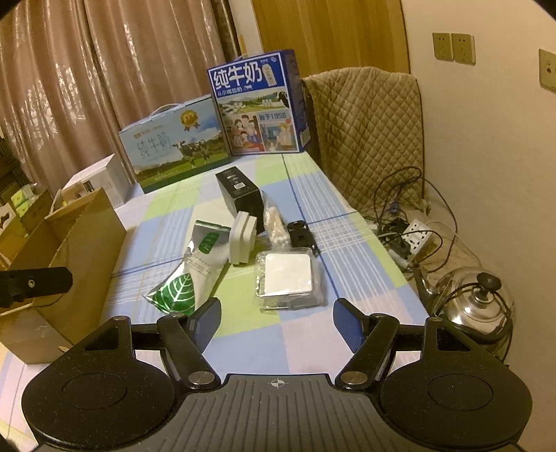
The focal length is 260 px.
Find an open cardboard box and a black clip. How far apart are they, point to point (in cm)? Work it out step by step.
Open cardboard box: at (87, 240), depth ~ 37.2 cm
Black clip: at (300, 233), depth ~ 38.4 cm
Offset in the image plane ~ 37.2 cm
Depth offset = 38.4 - 37.2 = 1.2 cm
Straight-line distance = sqrt(offset in the image plane**2 + depth offset**2) = sqrt(37.2**2 + 1.2**2) = 37.2 cm
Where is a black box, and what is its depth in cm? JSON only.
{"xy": [240, 193], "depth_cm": 39.4}
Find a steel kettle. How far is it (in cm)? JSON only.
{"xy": [476, 306], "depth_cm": 38.2}
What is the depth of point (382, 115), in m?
0.717
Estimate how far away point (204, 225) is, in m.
0.432
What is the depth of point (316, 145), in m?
0.744
